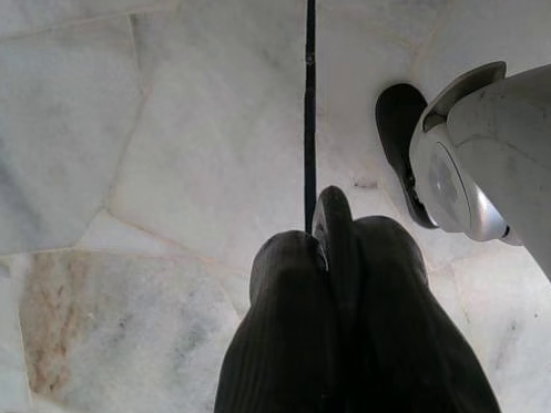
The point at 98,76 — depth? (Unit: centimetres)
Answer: 65.7
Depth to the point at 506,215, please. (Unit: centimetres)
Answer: 19.6
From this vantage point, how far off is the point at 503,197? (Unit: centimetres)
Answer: 19.0
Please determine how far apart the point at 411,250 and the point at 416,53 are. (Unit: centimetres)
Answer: 56.2
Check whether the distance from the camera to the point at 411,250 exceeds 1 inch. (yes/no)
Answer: Yes
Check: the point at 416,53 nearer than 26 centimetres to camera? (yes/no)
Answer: No
